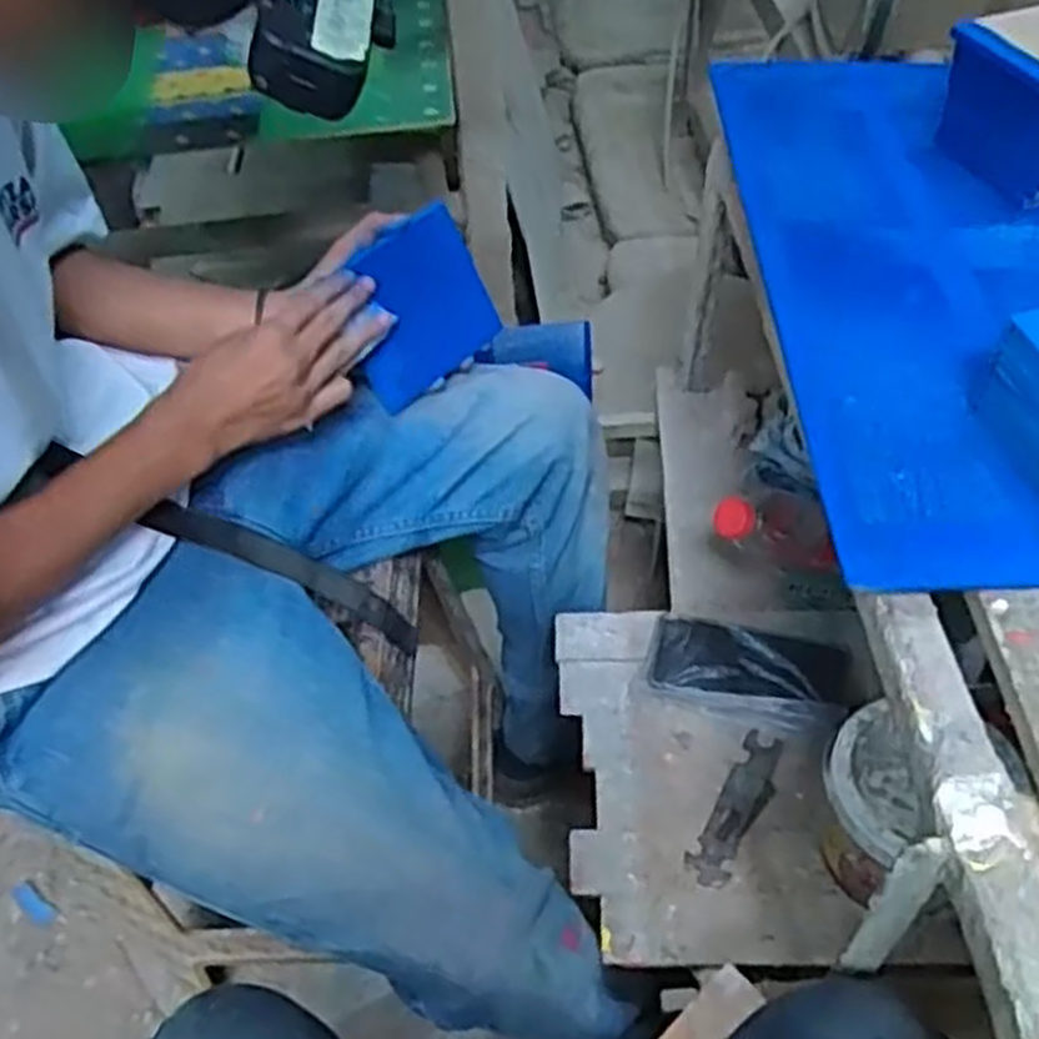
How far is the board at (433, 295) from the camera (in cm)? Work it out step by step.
Opposite edges: (380, 233), (457, 371)
Actual span across the line of sight ≈ 11.5 cm
Apparent span = √((457 - 380)² + (371 - 233)²) = 158 px
Focal length ≈ 1000 px
Distance from the camera = focal length · actual span / apparent span = 1000 · 11.5 / 158 = 72.8 cm
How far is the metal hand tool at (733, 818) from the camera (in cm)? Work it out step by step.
Opposite edges: (774, 738), (699, 885)
Actual span across the line of sight ≈ 13.2 cm
Apparent span = √((774 - 699)² + (885 - 738)²) = 165 px
Distance from the camera = focal length · actual span / apparent span = 1000 · 13.2 / 165 = 80.0 cm
